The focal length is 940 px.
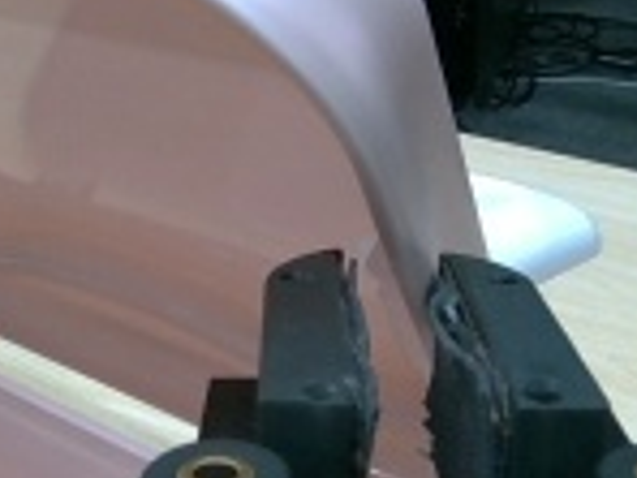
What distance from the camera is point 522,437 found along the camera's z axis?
0.249ft

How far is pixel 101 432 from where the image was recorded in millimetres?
242

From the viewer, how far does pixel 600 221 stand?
52.1 centimetres

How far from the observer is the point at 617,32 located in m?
2.206

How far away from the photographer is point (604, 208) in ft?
1.744

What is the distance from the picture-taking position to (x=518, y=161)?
0.585m

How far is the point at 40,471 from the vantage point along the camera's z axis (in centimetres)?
27.4

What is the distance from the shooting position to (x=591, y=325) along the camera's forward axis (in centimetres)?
45.1
